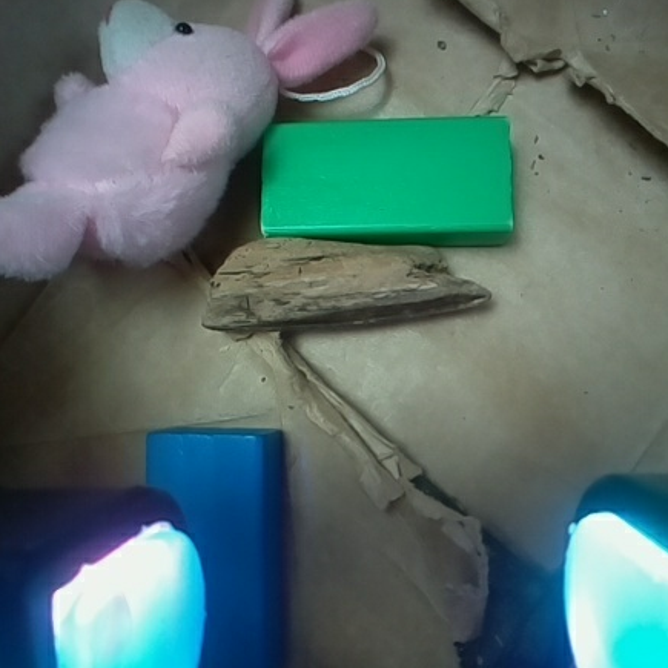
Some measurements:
If the arm picks up objects in order from the right of the image to the left, which does it grab first, the green block seen at <376, 181> or the pink plush bunny?
The green block
If someone pokes the left side of the pink plush bunny from the camera's perspective, does it slide farther or closer with respect to the green block seen at <376, 181>?
Closer
Should a person facing the camera turn left to look at the blue block seen at <223, 475>?
No
